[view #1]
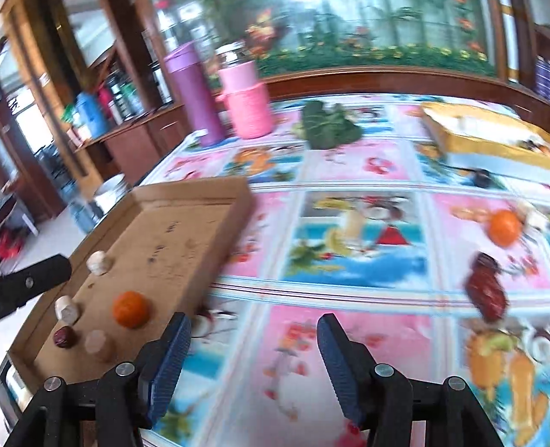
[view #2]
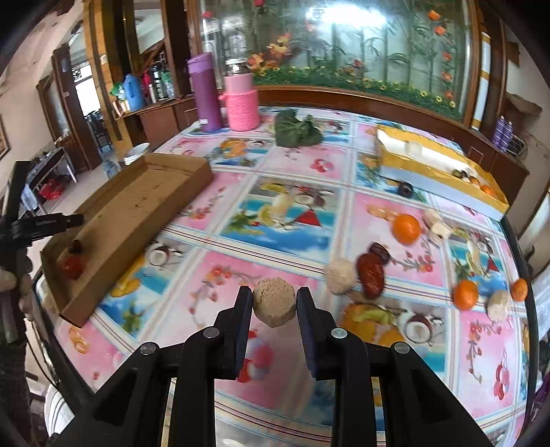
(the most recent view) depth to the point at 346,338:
7cm
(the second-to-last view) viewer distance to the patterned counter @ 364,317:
17cm
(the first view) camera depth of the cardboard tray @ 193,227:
30cm
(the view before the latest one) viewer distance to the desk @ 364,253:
22cm
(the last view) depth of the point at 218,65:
109cm
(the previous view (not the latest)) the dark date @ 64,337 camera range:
18cm
